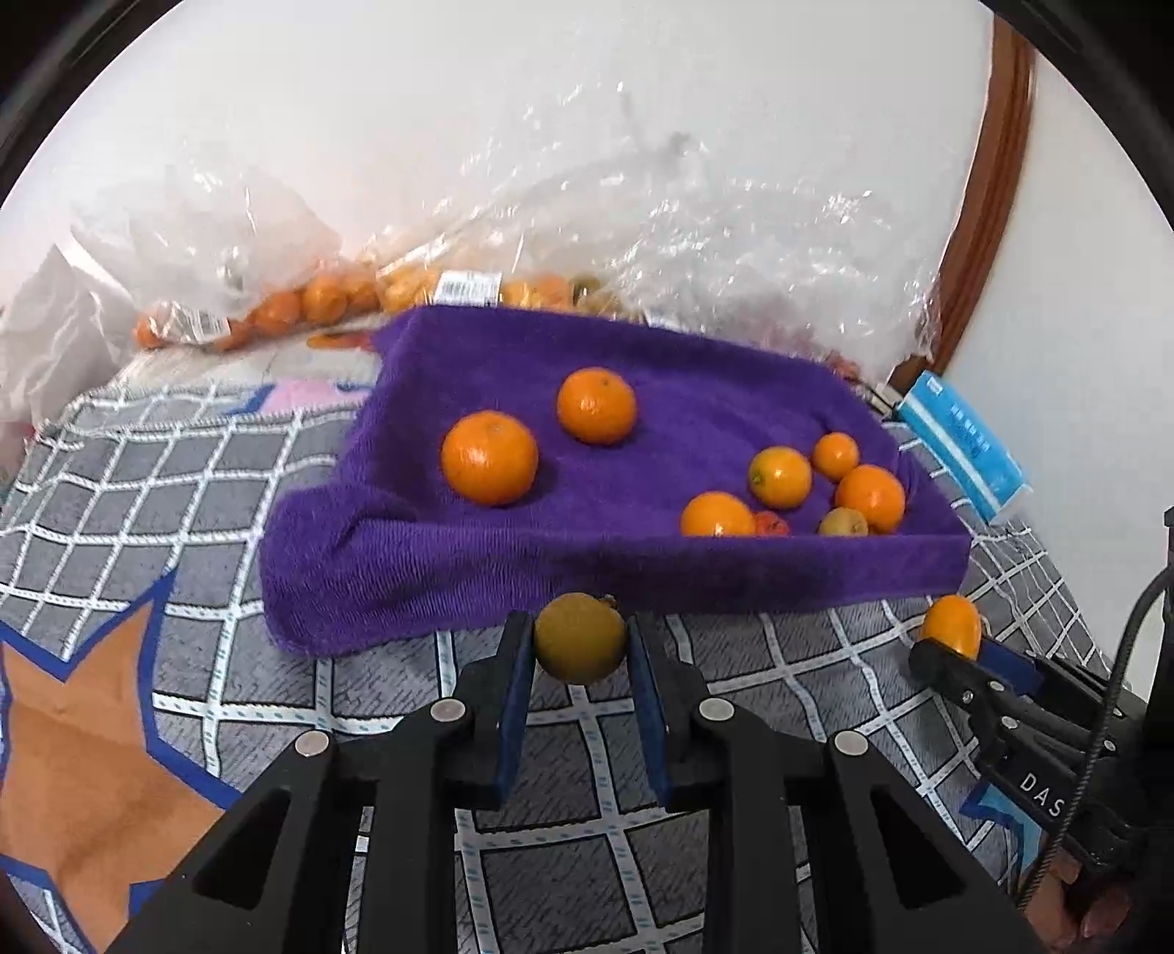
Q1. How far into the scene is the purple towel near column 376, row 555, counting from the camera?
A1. 11.9 cm

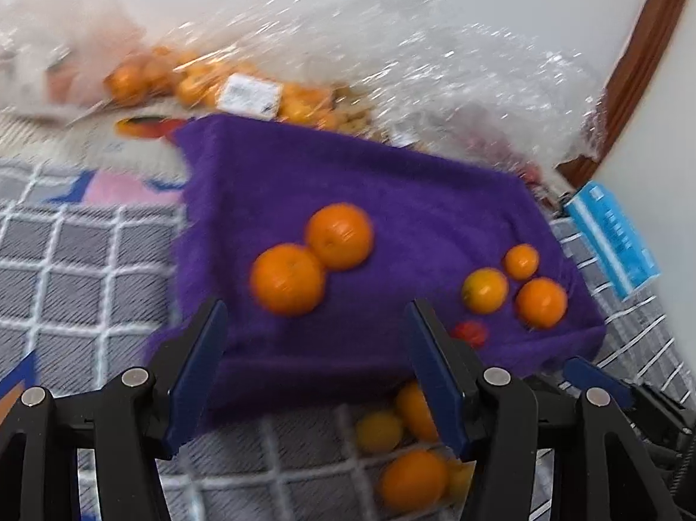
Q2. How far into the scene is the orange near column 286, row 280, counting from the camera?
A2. 18.8 cm

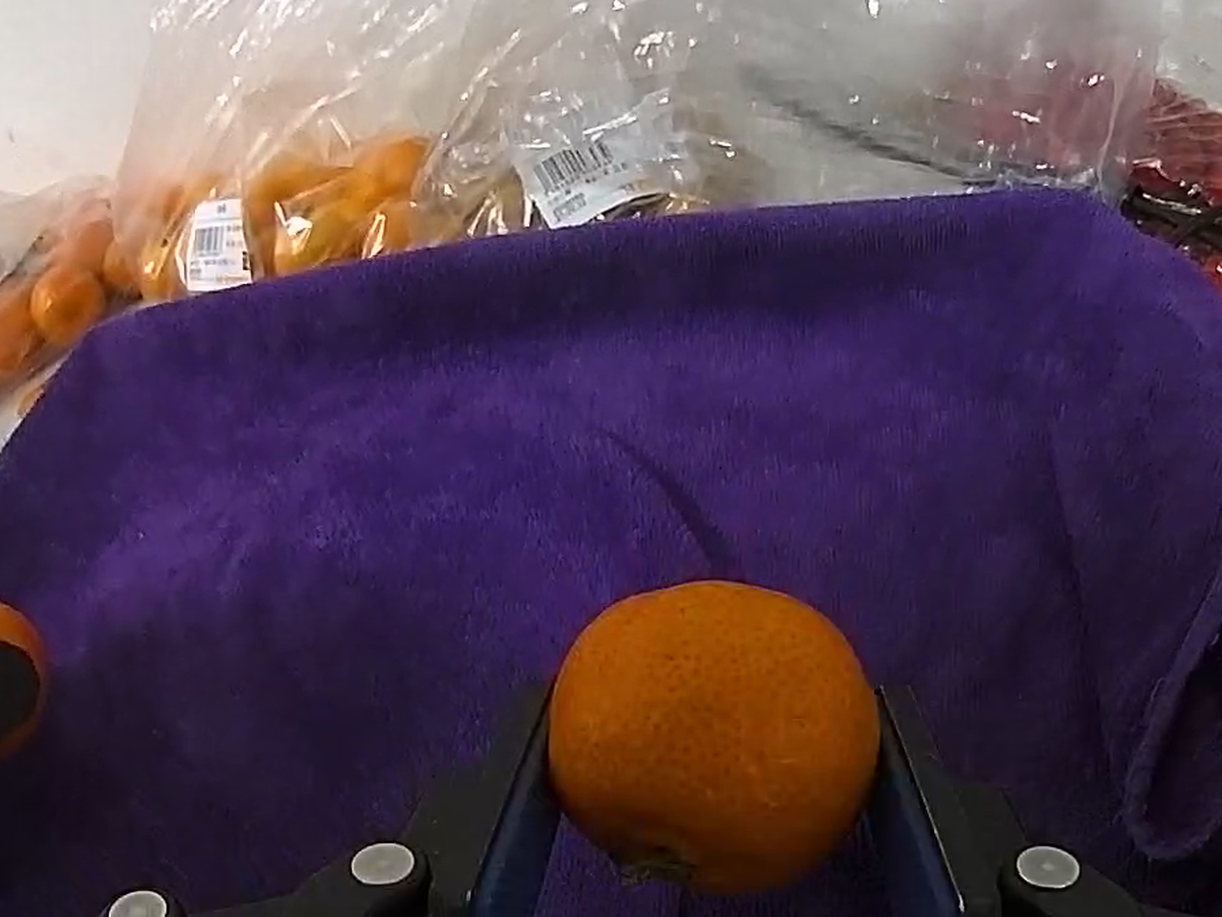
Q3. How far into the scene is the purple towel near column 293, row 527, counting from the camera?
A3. 19.7 cm

